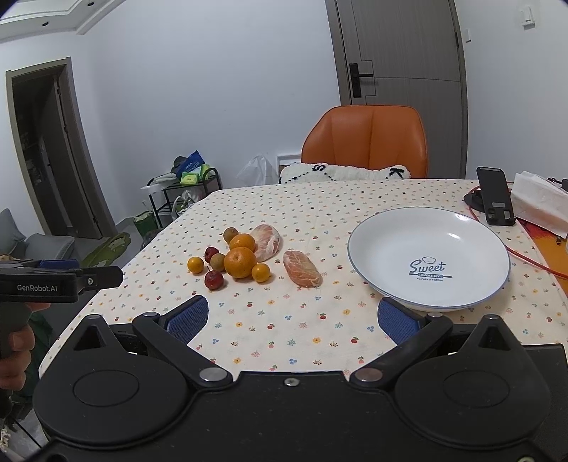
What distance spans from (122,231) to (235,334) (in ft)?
9.206

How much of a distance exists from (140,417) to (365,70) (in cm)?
183.9

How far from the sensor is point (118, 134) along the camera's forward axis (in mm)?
2030

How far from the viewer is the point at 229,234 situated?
42.9 centimetres

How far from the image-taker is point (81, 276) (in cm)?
16.0

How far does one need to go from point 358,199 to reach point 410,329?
44.6cm

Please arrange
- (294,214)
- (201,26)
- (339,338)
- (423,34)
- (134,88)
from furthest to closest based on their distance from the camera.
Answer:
(134,88) → (201,26) → (423,34) → (294,214) → (339,338)

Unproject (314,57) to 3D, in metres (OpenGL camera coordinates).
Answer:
(0.145, 1.165, -1.458)

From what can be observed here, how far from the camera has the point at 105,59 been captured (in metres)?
1.621

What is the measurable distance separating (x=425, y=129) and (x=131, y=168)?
2.578 meters

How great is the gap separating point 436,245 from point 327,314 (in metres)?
0.187

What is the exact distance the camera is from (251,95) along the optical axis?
1.675m

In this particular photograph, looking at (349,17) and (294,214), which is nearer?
(294,214)

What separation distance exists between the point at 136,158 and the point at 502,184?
8.682 feet

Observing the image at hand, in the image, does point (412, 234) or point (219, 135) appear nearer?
point (412, 234)

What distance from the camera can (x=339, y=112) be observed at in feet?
3.009

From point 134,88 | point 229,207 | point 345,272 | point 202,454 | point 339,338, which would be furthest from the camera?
point 134,88

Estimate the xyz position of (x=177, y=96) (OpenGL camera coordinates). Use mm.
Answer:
(-916, 1103, -1760)

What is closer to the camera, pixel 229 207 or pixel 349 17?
pixel 229 207

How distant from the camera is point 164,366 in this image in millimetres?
55

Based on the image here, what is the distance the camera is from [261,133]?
1.810 meters

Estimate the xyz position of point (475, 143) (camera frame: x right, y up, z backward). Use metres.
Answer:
(1.181, 0.588, -1.331)

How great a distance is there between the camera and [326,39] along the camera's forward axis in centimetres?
137.5
